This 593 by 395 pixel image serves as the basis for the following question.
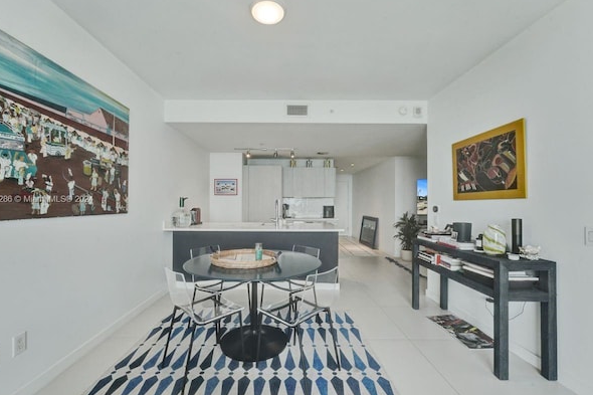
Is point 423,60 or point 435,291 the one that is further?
point 435,291

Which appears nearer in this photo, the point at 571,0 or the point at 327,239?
the point at 571,0

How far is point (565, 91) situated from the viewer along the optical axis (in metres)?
1.92

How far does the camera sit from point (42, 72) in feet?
5.94

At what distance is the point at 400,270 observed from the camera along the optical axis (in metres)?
5.08

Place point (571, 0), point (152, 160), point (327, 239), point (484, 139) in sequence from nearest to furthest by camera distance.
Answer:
point (571, 0)
point (484, 139)
point (152, 160)
point (327, 239)

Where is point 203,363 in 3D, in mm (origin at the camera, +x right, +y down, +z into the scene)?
(-753, 1339, 2064)

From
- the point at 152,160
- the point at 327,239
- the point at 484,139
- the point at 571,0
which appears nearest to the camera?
the point at 571,0

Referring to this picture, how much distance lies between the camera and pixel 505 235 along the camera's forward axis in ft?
7.41

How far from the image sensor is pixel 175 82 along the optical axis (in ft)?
10.3

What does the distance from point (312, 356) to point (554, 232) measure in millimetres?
2103

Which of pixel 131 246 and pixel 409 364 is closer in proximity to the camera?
pixel 409 364

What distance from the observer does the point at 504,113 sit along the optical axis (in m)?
2.44

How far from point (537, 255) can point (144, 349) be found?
10.9 ft

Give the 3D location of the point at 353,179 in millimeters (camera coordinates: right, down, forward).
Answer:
(2148, -684, 9946)

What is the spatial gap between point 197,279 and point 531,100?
13.9 ft

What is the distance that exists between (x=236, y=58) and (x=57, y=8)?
1377 millimetres

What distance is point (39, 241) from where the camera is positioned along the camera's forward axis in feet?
5.84

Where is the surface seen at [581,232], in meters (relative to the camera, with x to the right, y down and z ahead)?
(1.94, 0.24, 1.81)

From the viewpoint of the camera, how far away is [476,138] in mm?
2736

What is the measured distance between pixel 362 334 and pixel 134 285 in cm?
253

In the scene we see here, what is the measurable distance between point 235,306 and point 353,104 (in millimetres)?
2988

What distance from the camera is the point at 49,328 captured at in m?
1.85
